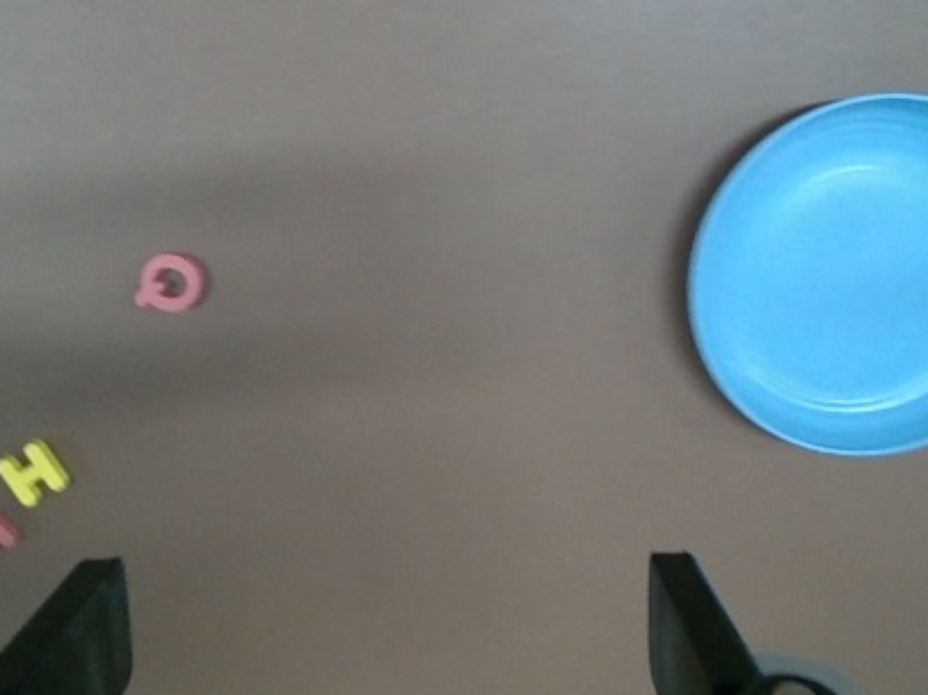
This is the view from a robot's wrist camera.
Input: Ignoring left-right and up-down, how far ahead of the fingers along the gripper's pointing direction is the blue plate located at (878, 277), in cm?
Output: Roughly 31.9 centimeters.
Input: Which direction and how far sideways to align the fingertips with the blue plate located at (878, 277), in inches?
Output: Roughly 9.8 inches to the right.
